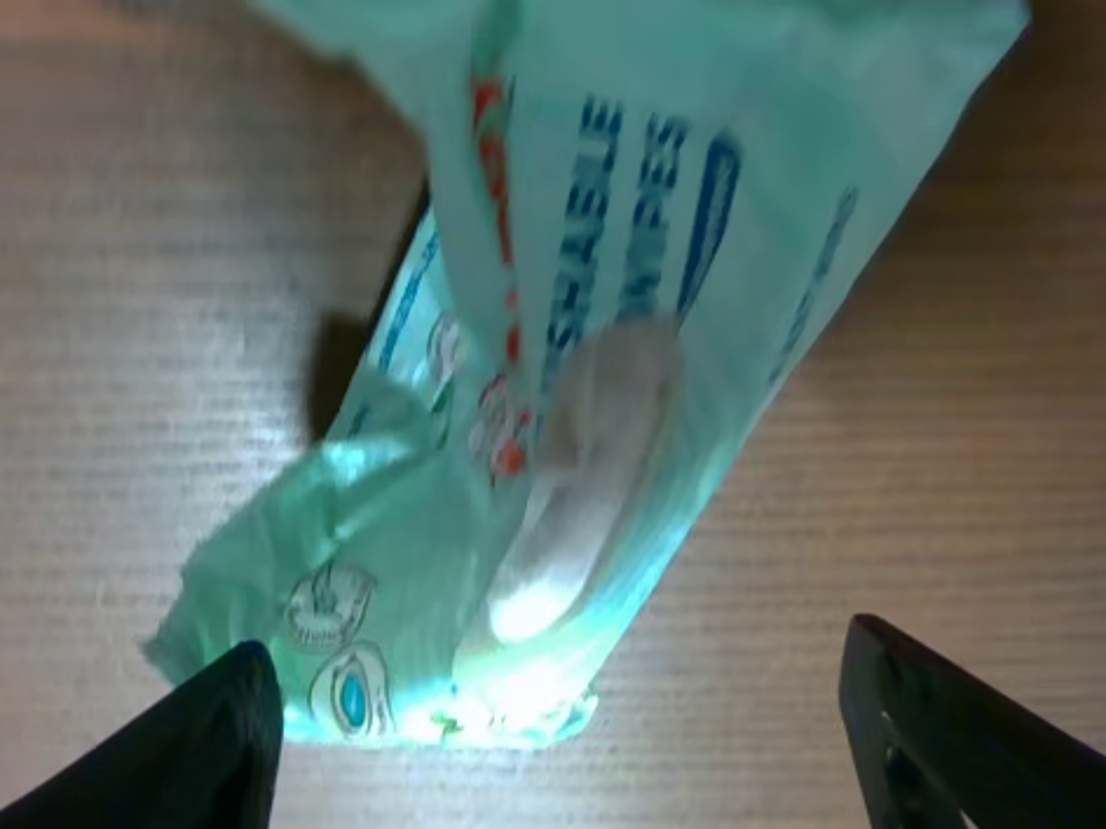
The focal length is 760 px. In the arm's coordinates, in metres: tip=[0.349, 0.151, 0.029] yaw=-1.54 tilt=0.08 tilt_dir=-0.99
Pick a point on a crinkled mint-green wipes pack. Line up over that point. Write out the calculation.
Crinkled mint-green wipes pack: at (683, 144)
Where the gripper would land: (536, 687)
Offset right in the image ~ 0.018 m
Offset up in the image ~ 0.064 m
Image right, in the arm's axes = (cos(yaw), sin(yaw)) = (cos(-1.54), sin(-1.54)) = (0.031, -1.000)
Image up, in the arm's axes = (-sin(yaw), cos(yaw)) = (1.000, 0.031)
Move = offset right * image right + offset up * image up = 0.018 * (0.031, -1.000) + 0.064 * (1.000, 0.031) = (0.065, -0.016) m
Goal = tip + move = (0.349, 0.151) + (0.065, -0.016) = (0.414, 0.135) m
Distance to move = sqrt(0.065**2 + (-0.016)**2) = 0.067 m
Lined up already (within 0.02 m)? 0.067 >= 0.02, so no
